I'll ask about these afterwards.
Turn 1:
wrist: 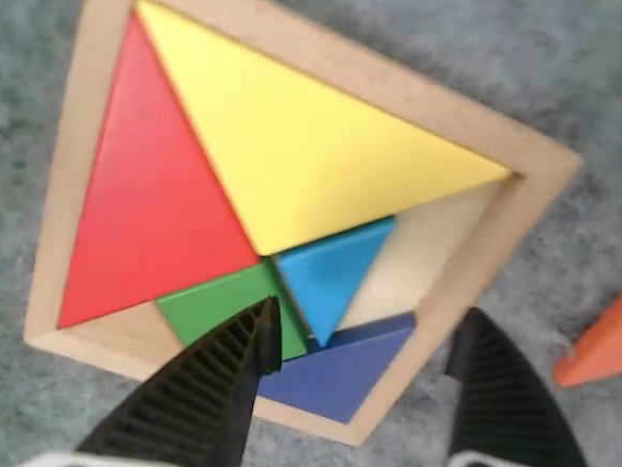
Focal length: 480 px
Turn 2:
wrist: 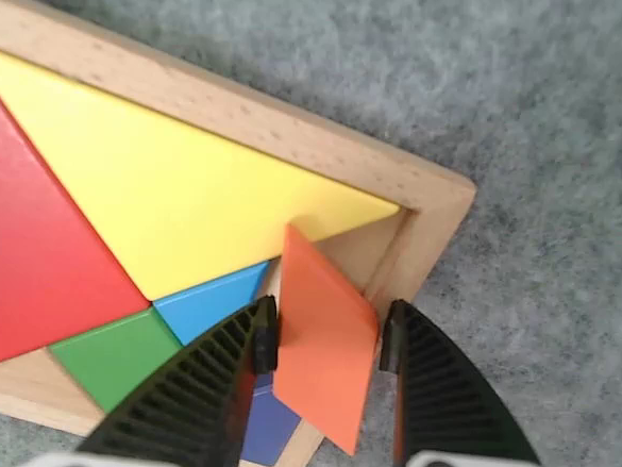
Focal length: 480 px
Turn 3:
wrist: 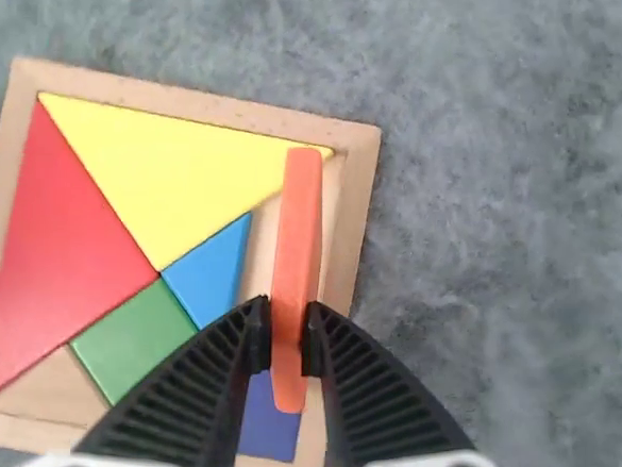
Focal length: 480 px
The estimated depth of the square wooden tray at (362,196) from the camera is 15.7 centimeters.
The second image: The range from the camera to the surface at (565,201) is 11.8 centimeters.
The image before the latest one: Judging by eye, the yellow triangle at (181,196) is 11.1 centimeters from the camera.
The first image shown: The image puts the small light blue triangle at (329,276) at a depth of 13.7 centimeters.
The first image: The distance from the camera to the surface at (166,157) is 12.1 centimeters.
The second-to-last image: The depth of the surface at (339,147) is 10.4 centimeters.
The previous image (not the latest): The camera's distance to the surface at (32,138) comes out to 10.5 centimeters.
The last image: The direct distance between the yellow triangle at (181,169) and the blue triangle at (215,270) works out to 3.4 centimeters.
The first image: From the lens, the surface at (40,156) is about 13.3 centimeters away.
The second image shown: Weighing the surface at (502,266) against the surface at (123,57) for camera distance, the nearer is the surface at (123,57).
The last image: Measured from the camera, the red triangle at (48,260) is 15.2 centimeters away.
